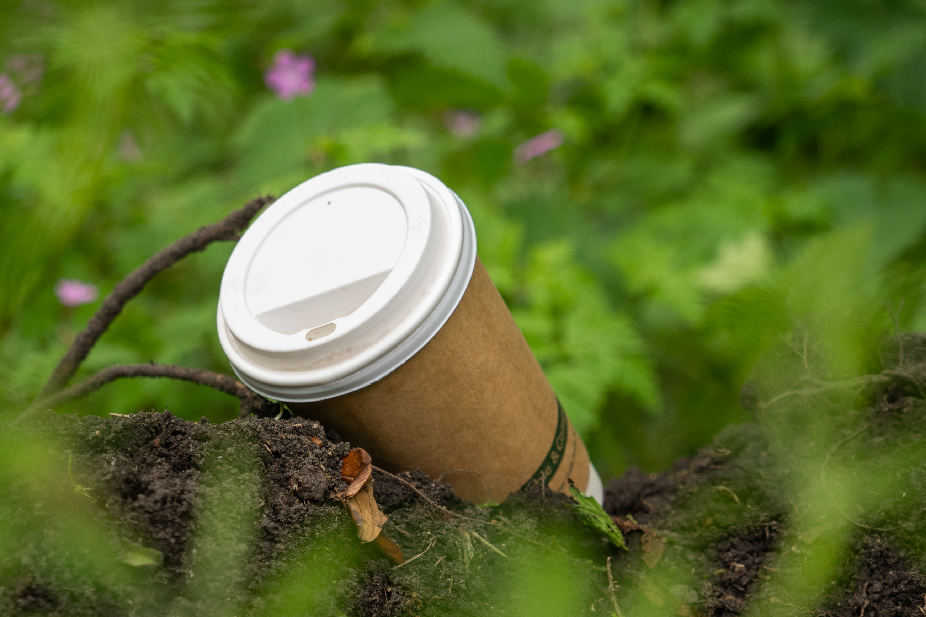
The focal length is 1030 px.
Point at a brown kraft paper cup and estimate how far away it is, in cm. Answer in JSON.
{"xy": [465, 407], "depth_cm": 33.7}
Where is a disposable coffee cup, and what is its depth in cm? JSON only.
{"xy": [395, 335], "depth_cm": 30.7}
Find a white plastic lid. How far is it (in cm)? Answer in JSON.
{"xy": [344, 281], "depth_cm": 31.7}
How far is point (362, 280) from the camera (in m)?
0.315
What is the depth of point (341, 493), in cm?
31.4
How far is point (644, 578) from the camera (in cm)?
34.8
